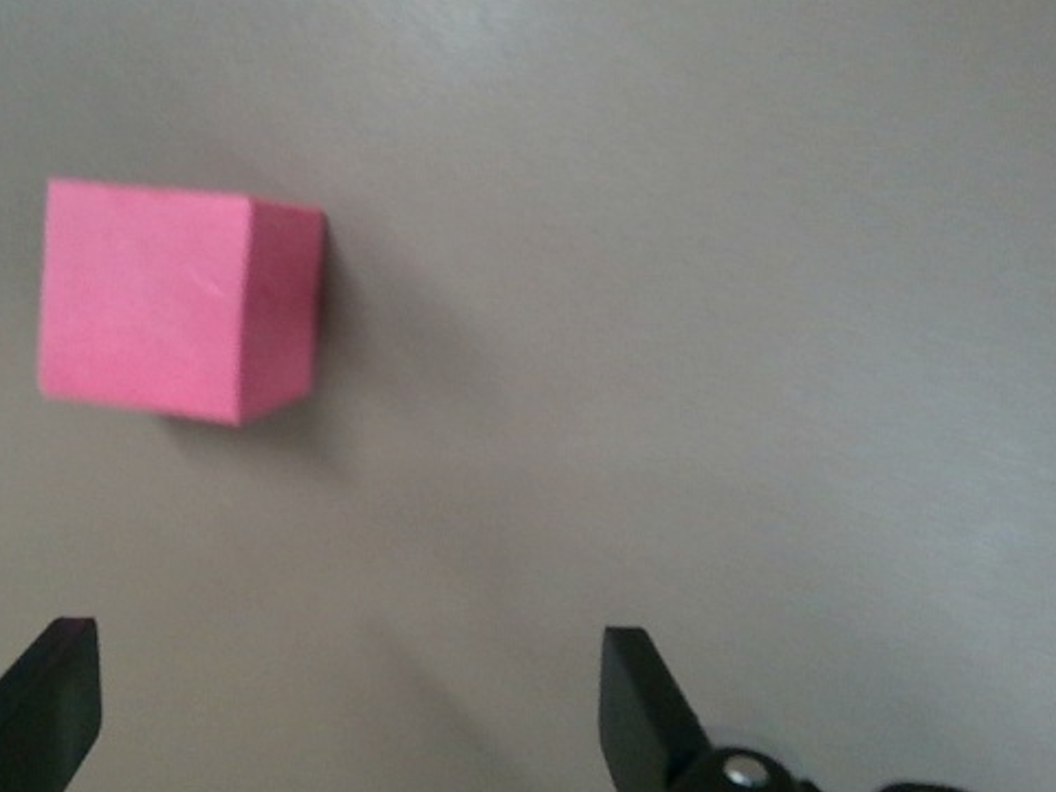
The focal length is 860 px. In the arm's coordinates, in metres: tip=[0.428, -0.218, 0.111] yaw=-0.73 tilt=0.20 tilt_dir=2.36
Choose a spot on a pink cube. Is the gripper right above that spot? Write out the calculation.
Pink cube: pixel (181, 293)
Spot straight below the gripper: (444, 510)
Offset right in the picture ≈ -0.060 m
Offset up in the picture ≈ 0.073 m
Picture right, in the arm's axes = (cos(yaw), sin(yaw)) = (cos(-0.73), sin(-0.73)) = (0.745, -0.667)
Picture up, in the arm's axes = (-sin(yaw), cos(yaw)) = (0.667, 0.745)
Move = offset right * picture right + offset up * picture up = -0.060 * (0.745, -0.667) + 0.073 * (0.667, 0.745) = (0.004, 0.094) m
New position = tip + move = (0.428, -0.218) + (0.004, 0.094) = (0.432, -0.124) m
Distance to move = sqrt(0.004^2 + 0.094^2) = 0.094 m
Lined up (within 0.02 m)? 0.094 >= 0.02, so no
